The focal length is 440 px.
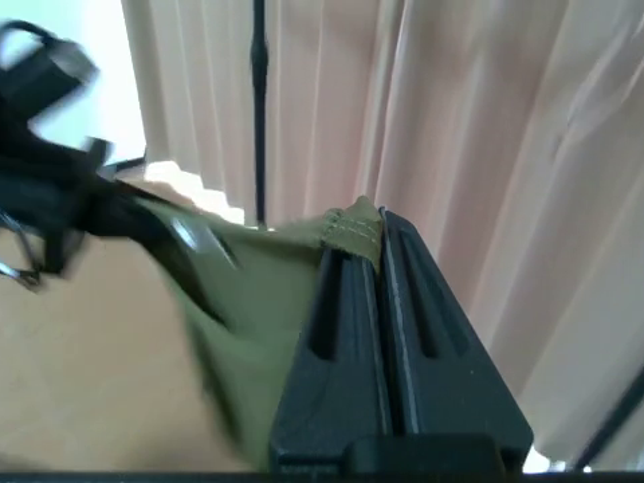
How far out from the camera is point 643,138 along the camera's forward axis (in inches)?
24.52

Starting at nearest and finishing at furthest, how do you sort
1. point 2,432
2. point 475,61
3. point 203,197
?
point 475,61
point 2,432
point 203,197

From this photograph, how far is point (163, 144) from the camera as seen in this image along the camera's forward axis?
1622 mm

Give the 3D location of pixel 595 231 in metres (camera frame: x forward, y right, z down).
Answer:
(0.725, 0.470, -0.017)

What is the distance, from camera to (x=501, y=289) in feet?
3.011

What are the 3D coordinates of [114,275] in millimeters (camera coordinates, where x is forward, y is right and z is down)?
(1395, -645, 108)

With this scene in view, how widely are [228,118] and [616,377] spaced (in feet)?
3.759

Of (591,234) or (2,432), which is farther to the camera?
(2,432)

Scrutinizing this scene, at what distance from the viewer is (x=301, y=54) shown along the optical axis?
3.285ft

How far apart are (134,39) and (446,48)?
43.33 inches

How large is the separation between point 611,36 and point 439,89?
0.283 m

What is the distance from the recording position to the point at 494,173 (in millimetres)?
794

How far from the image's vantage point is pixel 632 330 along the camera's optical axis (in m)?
0.764

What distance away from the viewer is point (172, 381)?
3.637 feet

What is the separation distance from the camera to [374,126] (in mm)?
954

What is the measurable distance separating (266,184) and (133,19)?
0.687 meters

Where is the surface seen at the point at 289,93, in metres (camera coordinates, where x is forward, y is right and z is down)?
(1.073, -0.077, -0.361)

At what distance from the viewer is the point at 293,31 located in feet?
3.221

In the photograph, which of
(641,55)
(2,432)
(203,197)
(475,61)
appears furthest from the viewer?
(203,197)

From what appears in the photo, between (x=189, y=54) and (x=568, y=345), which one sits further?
(x=189, y=54)

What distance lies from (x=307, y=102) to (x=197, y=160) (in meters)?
0.592

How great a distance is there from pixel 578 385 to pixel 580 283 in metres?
0.257

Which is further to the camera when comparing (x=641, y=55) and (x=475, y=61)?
(x=475, y=61)
